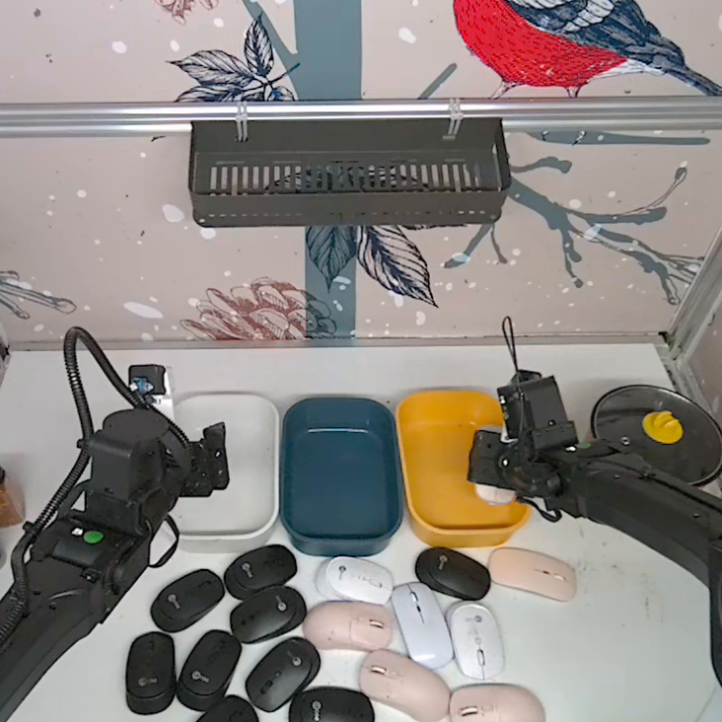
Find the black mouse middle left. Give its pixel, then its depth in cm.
(211, 657), 87.0 cm
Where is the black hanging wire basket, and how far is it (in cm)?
(317, 173), 106.5 cm
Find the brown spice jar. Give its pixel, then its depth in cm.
(0, 499), 96.7 cm
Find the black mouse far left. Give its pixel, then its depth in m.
(151, 658), 0.864 m
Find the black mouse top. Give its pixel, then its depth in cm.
(260, 569), 94.0 cm
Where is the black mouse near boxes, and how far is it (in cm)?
(441, 569), 92.8 cm
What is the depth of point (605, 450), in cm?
69.5
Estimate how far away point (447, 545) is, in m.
0.97
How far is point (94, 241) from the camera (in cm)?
113.2
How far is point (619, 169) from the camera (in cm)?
103.7
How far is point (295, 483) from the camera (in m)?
1.04
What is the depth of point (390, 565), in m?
0.96
